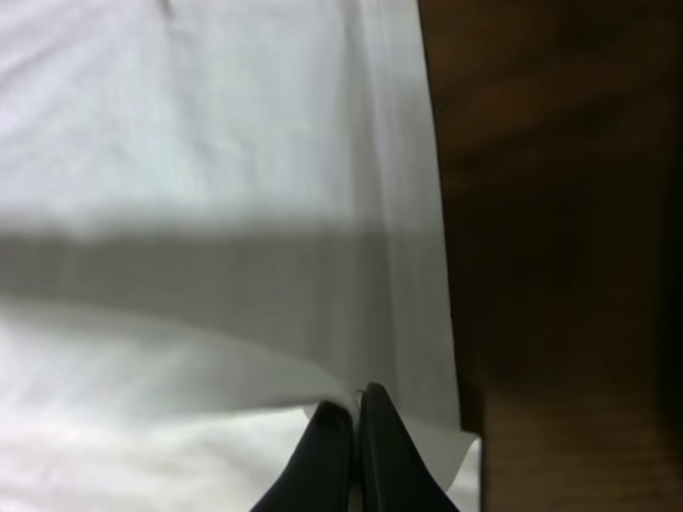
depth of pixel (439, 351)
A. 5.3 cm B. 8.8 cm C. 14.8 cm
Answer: C
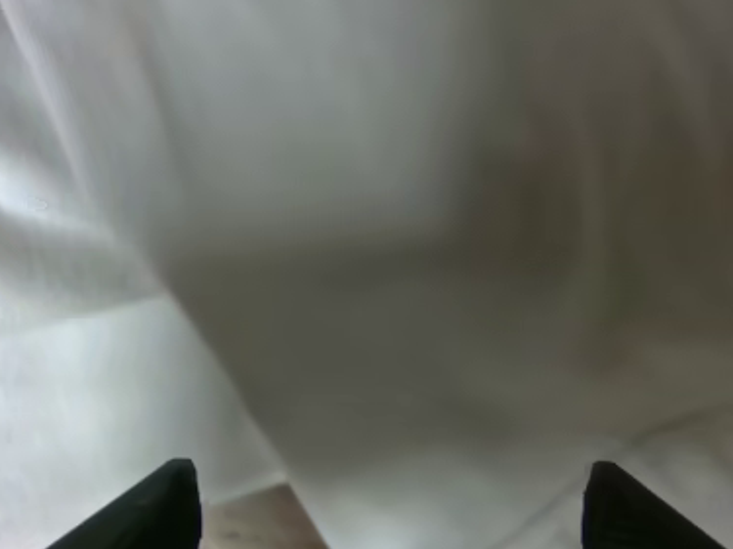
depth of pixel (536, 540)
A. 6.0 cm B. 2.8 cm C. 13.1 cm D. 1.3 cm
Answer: C
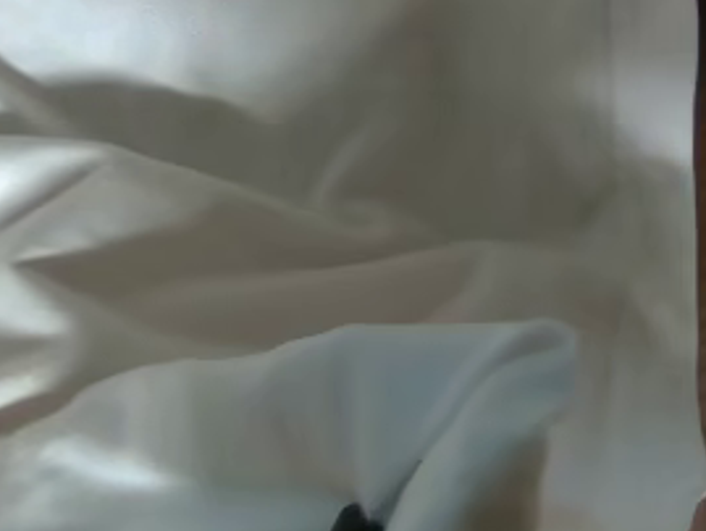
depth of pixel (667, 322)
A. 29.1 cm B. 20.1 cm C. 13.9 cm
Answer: B
